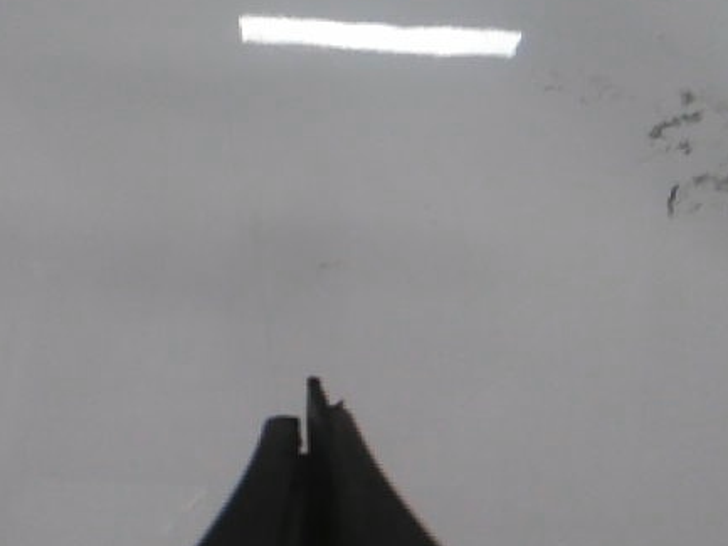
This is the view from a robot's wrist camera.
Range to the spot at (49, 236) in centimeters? 37.4 cm
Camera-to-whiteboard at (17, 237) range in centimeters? 37.3 cm
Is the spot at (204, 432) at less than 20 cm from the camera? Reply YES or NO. NO
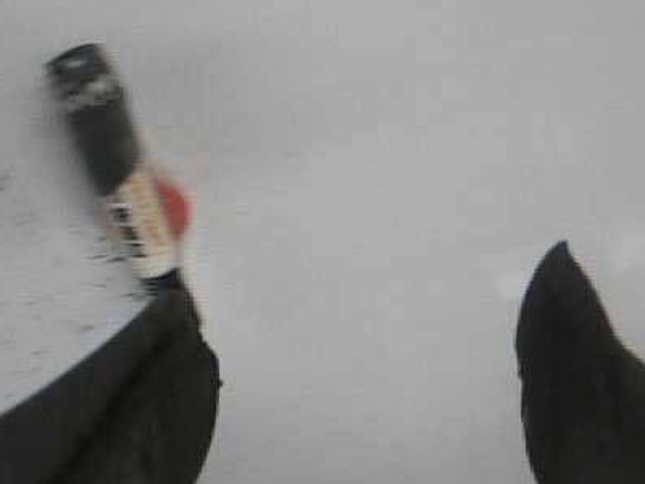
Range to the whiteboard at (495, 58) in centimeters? 29.1 cm
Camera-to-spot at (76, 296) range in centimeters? 31.7 cm
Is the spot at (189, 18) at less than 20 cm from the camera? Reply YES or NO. NO
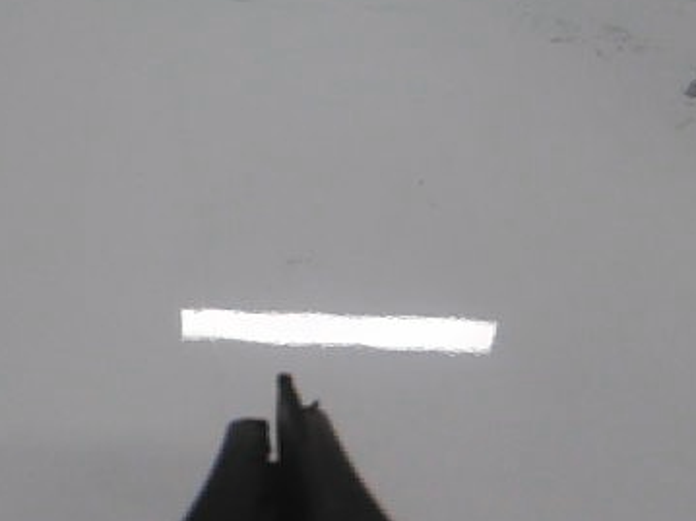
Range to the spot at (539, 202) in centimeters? 35.2 cm
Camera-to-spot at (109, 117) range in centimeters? 34.0 cm
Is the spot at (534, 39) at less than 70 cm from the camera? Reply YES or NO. YES
